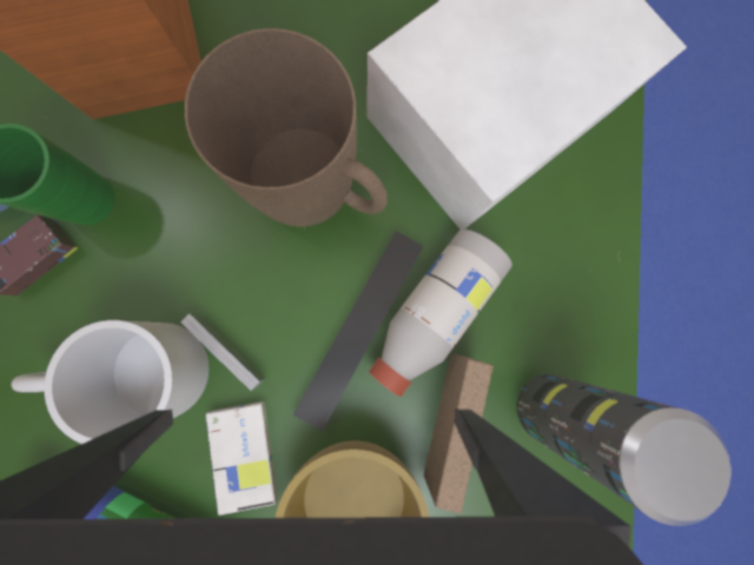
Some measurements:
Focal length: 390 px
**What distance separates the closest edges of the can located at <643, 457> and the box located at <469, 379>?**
approx. 4 centimeters

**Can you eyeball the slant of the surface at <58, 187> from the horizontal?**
approx. 88 degrees

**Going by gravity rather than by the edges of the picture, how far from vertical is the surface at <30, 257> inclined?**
approx. 89 degrees

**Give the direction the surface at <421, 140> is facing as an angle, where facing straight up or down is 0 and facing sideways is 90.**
approx. 90 degrees

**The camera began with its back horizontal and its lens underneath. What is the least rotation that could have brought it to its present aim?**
approx. 6 degrees

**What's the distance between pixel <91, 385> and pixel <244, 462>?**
approx. 12 centimeters

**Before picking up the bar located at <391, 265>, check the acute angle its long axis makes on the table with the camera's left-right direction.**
approx. 61 degrees

